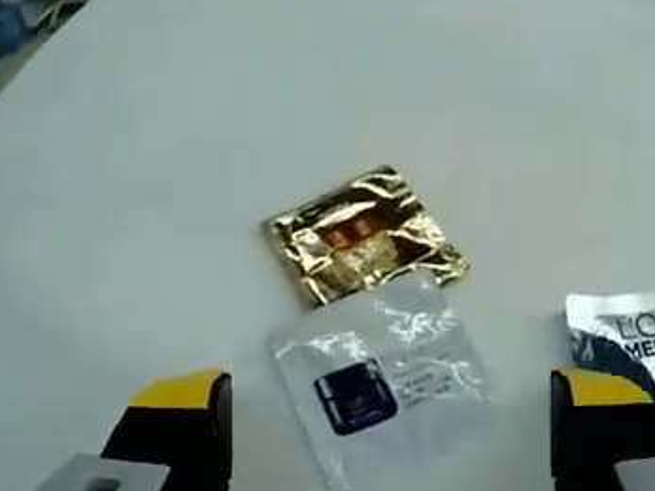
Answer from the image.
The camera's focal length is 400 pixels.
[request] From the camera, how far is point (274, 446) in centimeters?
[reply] 12.5 centimeters
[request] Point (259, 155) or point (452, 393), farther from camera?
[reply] Point (259, 155)
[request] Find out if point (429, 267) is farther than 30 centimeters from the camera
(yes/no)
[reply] No
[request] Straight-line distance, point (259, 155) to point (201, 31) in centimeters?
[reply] 16.7 centimeters
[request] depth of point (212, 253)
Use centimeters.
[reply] 16.8 centimeters
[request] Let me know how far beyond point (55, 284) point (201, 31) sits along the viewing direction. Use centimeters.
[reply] 11.3 centimeters
